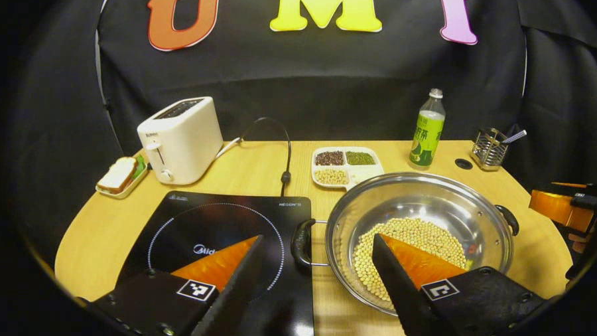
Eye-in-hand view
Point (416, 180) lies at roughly 29.0 cm from the camera.
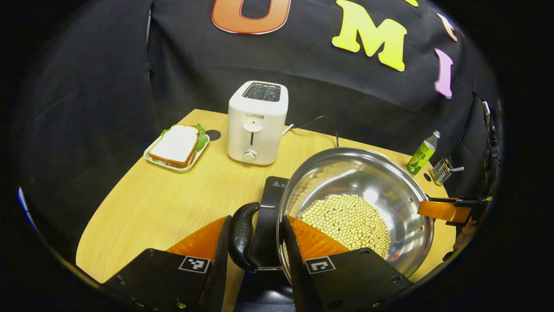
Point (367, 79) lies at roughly 50.8 cm from the camera.
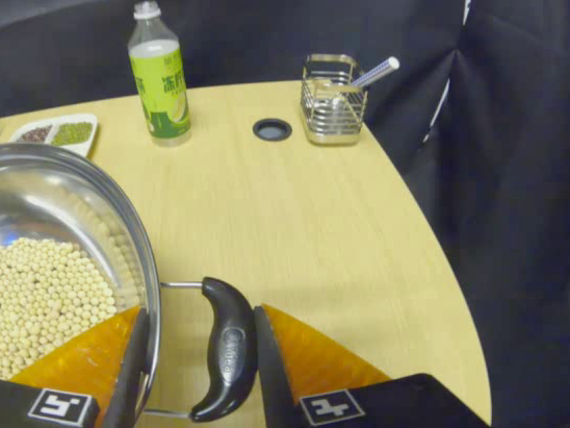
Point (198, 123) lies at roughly 45.9 cm from the camera.
